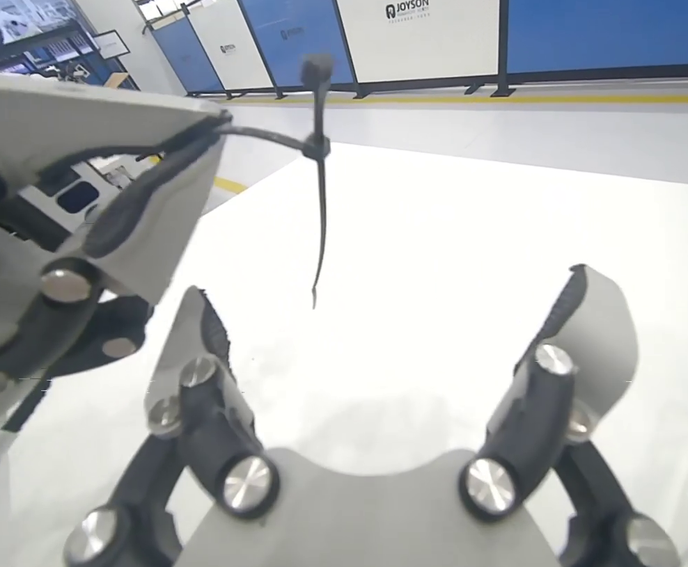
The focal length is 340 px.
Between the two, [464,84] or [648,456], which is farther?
[464,84]

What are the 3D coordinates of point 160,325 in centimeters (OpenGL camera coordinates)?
(-20.5, -4.7, -38.8)

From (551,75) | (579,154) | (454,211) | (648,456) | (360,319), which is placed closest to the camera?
(648,456)

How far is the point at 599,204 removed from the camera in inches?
11.30

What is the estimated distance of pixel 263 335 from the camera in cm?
32.4

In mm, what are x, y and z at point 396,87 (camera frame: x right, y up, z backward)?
(457, 1609, -2451)

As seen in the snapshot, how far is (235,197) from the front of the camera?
0.570m

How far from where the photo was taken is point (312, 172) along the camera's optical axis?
1.806 ft

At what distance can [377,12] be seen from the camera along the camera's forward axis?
2.143 meters

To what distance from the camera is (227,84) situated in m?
3.899

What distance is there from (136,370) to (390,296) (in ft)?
0.885

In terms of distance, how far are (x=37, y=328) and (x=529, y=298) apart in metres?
0.288

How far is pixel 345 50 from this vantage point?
252.9cm

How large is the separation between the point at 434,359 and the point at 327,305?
0.407ft

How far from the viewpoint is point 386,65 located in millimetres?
2373

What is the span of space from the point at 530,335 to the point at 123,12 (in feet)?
19.074

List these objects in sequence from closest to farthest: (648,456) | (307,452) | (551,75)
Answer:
(648,456) → (307,452) → (551,75)

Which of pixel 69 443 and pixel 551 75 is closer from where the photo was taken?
pixel 69 443

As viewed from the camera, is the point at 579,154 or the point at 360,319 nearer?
the point at 360,319

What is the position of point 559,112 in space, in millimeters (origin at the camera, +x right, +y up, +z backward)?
(1171, 924, -1517)

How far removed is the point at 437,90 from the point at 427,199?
91.35 inches

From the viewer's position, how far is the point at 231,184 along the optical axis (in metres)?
2.195

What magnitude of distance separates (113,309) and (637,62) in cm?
242.1
